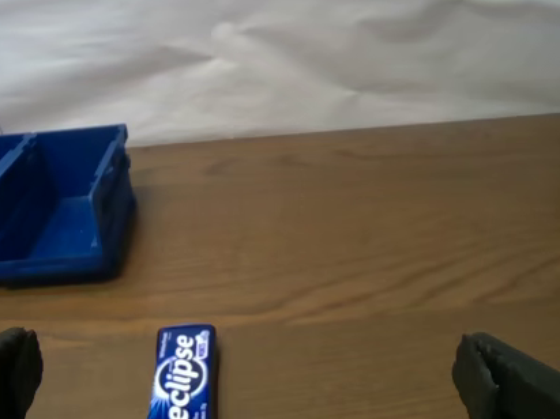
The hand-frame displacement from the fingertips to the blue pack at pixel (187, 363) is 4.0 centimeters left, 13.6 centimeters down and 10.9 centimeters forward.
